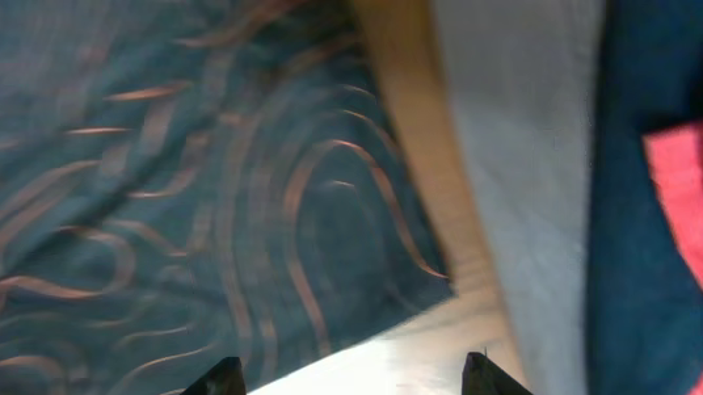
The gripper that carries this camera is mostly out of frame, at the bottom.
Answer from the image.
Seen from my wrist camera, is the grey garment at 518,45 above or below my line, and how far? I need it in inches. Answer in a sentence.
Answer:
The vertical component of the grey garment at 518,45's offset from the gripper axis, in the wrist image, is 2.7 in up.
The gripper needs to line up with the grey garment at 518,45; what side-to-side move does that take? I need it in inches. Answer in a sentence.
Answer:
Relative to the jaws, the side-to-side position of the grey garment at 518,45 is 2.9 in right.
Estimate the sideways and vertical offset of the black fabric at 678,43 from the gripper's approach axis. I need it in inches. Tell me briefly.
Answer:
Move the gripper 4.9 in right and 2.8 in up.
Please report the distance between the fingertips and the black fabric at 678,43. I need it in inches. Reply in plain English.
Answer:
Straight-line range from the fingertips to the black fabric at 678,43: 6.9 in.
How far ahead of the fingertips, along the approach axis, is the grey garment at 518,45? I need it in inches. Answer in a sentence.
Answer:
Projected onto the approach axis, the distance from the fingertips to the grey garment at 518,45 comes to 5.2 in.
